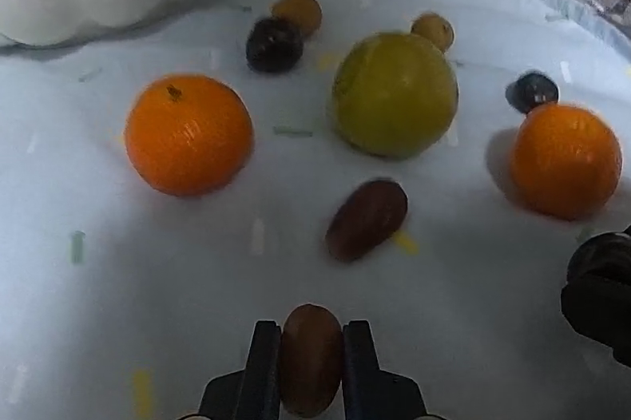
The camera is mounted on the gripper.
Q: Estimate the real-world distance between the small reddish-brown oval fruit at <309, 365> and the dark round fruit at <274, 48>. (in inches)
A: Approx. 5.8 inches.
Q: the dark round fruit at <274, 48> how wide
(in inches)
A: Approx. 1.0 inches.
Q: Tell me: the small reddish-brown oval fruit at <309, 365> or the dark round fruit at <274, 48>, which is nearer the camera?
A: The small reddish-brown oval fruit.
